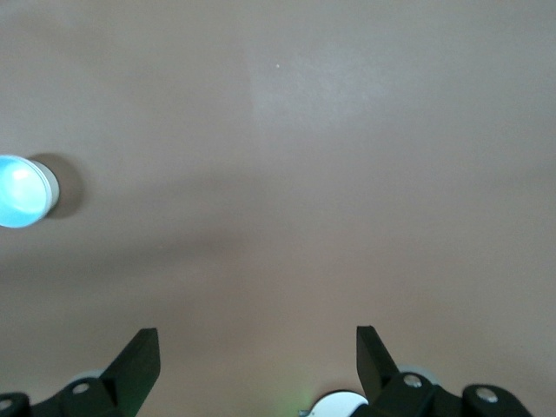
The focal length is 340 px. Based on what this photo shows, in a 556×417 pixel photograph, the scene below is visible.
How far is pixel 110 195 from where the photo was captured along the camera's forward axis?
620 mm

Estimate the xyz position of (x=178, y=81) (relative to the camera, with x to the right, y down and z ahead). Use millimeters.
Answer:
(-175, -222, 577)

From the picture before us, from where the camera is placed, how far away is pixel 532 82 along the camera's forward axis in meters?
0.600

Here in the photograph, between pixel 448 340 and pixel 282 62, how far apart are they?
0.662 meters

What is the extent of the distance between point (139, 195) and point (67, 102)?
0.653ft

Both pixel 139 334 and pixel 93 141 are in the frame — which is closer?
pixel 139 334

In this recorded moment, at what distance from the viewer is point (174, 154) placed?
60.7 cm

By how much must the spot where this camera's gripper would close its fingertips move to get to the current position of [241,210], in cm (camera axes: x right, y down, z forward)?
(-6.3, -5.8, 47.2)

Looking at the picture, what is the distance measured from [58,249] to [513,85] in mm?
900

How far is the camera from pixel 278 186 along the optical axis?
2.058 ft

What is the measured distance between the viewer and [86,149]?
59.9 centimetres

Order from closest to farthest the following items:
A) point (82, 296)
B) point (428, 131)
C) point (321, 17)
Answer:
1. point (321, 17)
2. point (428, 131)
3. point (82, 296)

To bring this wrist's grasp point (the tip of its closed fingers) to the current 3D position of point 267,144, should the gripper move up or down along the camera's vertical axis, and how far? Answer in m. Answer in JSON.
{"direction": "up", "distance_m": 0.178}

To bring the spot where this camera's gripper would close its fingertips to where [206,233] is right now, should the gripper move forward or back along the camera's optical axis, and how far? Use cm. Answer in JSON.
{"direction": "forward", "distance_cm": 48.1}

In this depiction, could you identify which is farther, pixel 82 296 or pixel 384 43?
pixel 82 296

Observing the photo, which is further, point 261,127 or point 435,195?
point 435,195

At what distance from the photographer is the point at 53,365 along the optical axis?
2.294 ft

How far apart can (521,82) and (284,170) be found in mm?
455

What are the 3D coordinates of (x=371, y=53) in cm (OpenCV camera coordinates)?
(15.8, -27.1, 57.8)

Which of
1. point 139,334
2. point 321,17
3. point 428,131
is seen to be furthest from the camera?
point 428,131

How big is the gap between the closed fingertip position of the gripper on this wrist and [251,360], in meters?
0.612

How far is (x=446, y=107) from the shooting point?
0.605 metres

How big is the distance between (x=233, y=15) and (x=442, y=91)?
38.8cm

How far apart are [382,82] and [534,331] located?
63.2cm

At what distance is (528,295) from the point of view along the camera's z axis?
70.5 cm

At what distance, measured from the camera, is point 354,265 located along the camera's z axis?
67.2 centimetres

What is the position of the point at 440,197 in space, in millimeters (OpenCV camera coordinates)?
(308, -24, 645)
